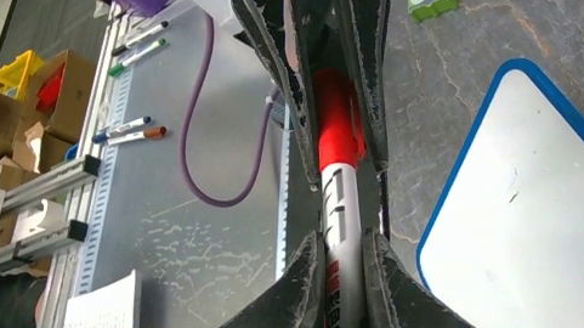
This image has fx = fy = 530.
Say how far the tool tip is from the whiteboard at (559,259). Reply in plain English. The gap is 16.6 cm.
